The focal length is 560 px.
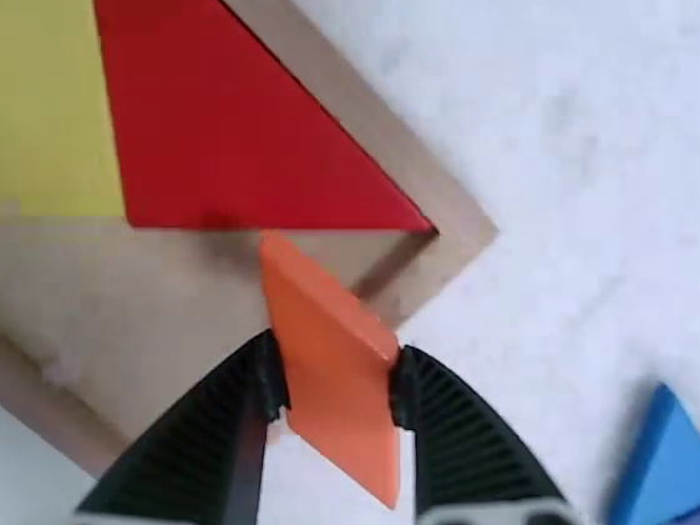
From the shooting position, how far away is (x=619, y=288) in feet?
0.453

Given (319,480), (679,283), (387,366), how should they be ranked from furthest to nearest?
(319,480), (679,283), (387,366)

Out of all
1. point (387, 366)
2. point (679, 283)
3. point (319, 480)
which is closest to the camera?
point (387, 366)

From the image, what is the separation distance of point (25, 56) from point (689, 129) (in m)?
0.146

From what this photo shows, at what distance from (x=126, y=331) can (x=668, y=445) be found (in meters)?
0.141

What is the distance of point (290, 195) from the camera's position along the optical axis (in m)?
0.127

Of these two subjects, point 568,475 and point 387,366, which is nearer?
point 387,366

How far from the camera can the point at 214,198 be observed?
12.8cm

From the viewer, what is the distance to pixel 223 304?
0.467 feet

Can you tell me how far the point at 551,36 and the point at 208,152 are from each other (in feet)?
0.257

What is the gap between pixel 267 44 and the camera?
4.62 inches

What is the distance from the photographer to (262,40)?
118 millimetres

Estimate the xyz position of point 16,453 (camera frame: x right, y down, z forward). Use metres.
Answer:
(-0.094, 0.054, 0.158)

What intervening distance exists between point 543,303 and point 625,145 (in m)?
0.041

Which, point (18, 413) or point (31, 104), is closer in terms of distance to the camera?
point (31, 104)

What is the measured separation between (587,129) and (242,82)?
7.7 cm

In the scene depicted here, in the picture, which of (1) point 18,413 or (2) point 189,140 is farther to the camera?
(1) point 18,413

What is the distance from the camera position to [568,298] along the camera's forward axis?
0.139 meters

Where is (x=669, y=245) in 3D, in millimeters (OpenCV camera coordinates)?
(76, -4, 134)

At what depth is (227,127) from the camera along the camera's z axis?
123mm

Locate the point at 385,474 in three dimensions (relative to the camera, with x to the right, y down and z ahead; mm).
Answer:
(9, 52, 136)

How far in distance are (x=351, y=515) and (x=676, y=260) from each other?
0.364 feet

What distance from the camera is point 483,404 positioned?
0.100 meters
